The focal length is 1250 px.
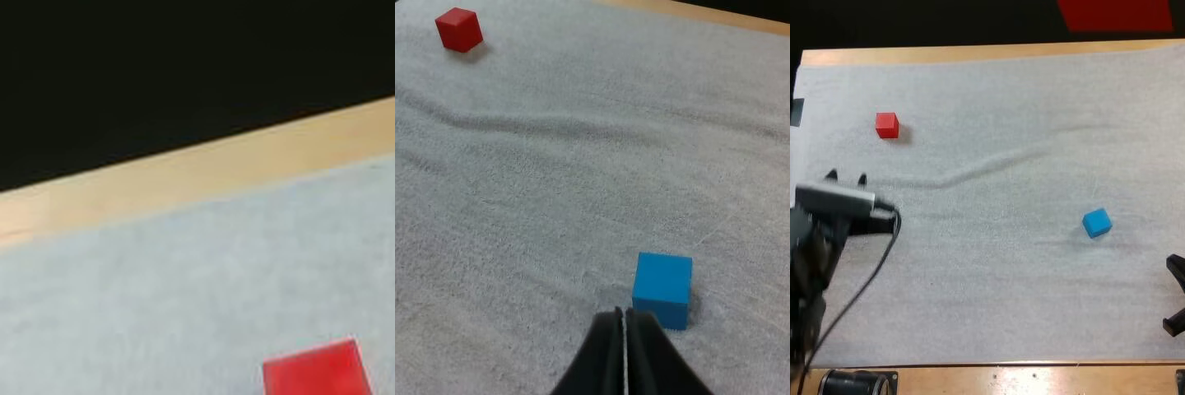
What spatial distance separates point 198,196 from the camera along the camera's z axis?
629mm

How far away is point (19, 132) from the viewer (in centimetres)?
89.4

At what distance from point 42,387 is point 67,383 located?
0.037ft

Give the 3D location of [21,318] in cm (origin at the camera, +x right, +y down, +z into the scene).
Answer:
(-8.0, 5.5, 59.8)

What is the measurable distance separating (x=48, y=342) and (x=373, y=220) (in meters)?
0.157

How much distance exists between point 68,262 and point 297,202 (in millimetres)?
113

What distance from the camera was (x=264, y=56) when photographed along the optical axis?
0.896 meters

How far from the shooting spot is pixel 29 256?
63.0 centimetres

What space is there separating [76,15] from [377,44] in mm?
208

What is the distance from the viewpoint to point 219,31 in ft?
2.925

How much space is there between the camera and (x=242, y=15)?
2.905 feet

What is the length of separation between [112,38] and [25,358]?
35.7 cm

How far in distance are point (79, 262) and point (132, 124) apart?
28.9 cm

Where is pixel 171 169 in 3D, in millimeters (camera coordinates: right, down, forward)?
(-13, -14, 651)

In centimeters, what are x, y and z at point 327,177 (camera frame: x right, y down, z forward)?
(6.3, -1.0, 61.4)

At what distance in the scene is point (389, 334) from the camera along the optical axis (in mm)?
530

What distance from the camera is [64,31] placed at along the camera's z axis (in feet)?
2.894

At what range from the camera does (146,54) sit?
89.4 cm
